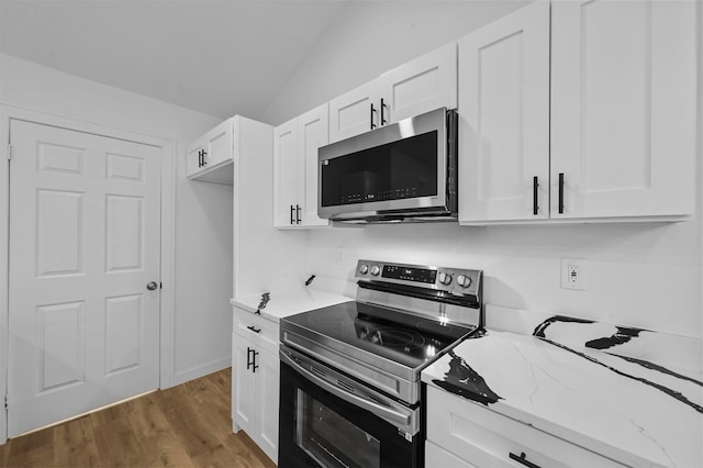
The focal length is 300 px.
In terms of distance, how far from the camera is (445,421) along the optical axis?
3.04ft

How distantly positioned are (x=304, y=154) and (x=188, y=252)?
157 cm

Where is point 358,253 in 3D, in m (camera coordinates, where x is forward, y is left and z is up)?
(2.05, -0.05, -0.13)

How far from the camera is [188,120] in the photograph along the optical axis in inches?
105

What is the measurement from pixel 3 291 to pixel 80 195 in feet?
2.44

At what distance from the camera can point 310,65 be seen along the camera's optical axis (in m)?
2.44

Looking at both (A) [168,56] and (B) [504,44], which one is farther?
(A) [168,56]

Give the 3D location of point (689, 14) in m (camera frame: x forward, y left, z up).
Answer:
(0.80, -0.91, 0.59)

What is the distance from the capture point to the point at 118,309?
234 centimetres

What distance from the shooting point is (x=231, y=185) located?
2990mm

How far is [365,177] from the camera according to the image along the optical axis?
1.44 metres

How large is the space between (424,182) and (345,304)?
0.95 meters

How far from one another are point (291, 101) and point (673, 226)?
2.56 metres

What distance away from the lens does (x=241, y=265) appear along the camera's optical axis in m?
2.02

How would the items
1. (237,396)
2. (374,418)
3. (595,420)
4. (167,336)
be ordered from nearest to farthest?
1. (595,420)
2. (374,418)
3. (237,396)
4. (167,336)

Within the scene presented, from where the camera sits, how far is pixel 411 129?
4.11 ft

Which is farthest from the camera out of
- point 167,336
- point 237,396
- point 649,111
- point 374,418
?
point 167,336

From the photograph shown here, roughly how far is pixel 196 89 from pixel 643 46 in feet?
9.08

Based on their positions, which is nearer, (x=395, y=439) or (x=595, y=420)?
(x=595, y=420)

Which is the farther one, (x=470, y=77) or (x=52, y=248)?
(x=52, y=248)

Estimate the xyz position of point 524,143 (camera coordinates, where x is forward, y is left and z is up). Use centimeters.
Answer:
(106, -62, 32)

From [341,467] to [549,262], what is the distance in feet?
4.04

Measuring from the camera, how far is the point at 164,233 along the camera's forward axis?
8.34ft
